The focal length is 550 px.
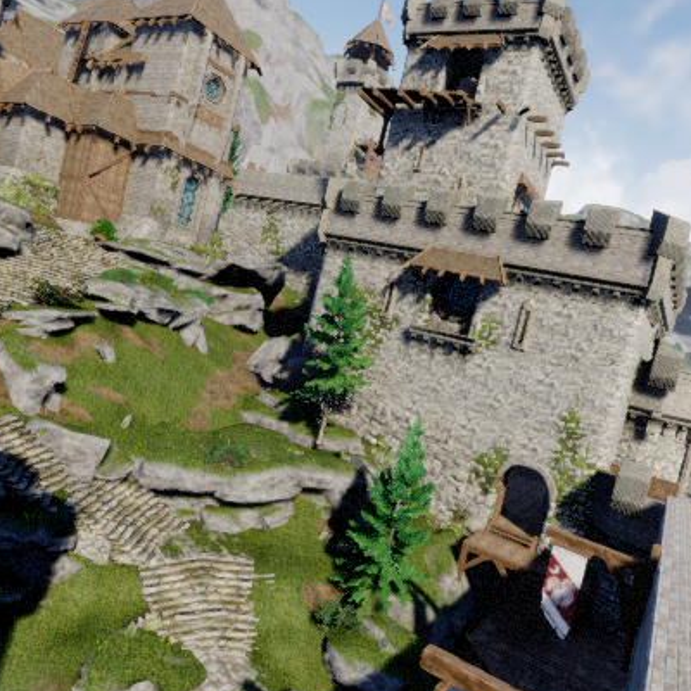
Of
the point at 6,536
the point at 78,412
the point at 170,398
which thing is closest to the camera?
the point at 6,536

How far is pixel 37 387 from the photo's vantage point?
24.5 meters

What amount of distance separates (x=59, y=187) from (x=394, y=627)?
36.7m

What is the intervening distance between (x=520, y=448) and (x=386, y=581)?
10593 millimetres

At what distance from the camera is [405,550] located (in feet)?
78.7

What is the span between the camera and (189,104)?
41.1 metres

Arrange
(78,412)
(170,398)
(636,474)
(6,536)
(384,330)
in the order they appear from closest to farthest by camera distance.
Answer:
(6,536) < (636,474) < (78,412) < (170,398) < (384,330)

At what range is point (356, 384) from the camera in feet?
111

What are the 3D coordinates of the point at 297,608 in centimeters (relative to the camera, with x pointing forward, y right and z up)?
(2218, -180, -1049)

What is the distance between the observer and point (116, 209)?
138 feet

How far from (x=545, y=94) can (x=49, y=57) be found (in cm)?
5062

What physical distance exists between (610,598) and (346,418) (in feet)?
55.6

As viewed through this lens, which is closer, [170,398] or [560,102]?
[170,398]

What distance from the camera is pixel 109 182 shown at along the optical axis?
135ft

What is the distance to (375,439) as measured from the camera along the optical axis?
3244cm

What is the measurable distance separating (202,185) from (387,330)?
2041 centimetres

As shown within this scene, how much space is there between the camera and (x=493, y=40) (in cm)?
3609

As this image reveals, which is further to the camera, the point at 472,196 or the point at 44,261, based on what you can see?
the point at 472,196

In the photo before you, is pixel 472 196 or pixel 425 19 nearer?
pixel 472 196

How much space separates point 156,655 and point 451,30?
1569 inches

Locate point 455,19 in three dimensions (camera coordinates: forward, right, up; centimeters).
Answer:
(3804, 774, 2260)

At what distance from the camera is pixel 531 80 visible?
35503mm

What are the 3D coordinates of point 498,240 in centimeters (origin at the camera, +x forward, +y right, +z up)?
(2968, 847, 574)
